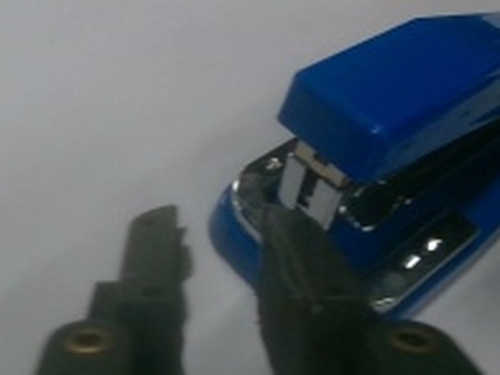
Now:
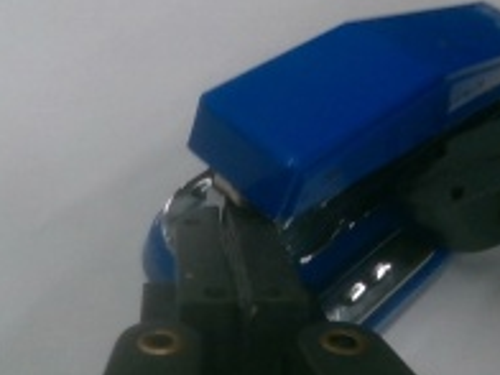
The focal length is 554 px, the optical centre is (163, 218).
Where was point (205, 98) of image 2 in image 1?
[298, 75]
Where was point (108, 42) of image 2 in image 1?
[169, 33]
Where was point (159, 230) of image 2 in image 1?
[229, 206]
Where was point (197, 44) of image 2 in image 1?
[252, 39]
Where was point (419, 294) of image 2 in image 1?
[463, 271]
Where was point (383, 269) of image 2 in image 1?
[435, 242]
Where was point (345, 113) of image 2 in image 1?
[422, 93]
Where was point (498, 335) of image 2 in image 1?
out of view
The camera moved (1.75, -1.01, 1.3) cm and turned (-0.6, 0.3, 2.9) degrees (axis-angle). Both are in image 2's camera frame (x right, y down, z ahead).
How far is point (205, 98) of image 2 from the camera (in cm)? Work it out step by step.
In image 1: (298, 75)
Lens distortion: small
With the camera's turn undone = (298, 75) rotated by (0.6, -0.3, -2.9) degrees = (288, 62)
Parallax in x = 288 − 205 = 83 px
Pixels from centre = 288 − 163 = 125 px
Depth = (focal length × move right − pixels from centre × move ahead) ÷ parallax = (554 × 1.75 − 125 × 1.3) ÷ 83 = (969.5 − 162.5) ÷ 83 = 807 ÷ 83 = 9.7 cm
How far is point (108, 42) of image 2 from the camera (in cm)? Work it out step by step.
In image 1: (169, 33)
Lens distortion: small
With the camera's turn undone = (169, 33) rotated by (0.6, -0.3, -2.9) degrees = (157, 27)
Parallax in x = 157 − 108 = 49 px
Pixels from centre = 157 − 163 = -6 px
Depth = (focal length × move right − pixels from centre × move ahead) ÷ parallax = (554 × 1.75 − (-6) × 1.3) ÷ 49 = (969.5 − (-7.8)) ÷ 49 = 977.3 ÷ 49 = 19.9 cm
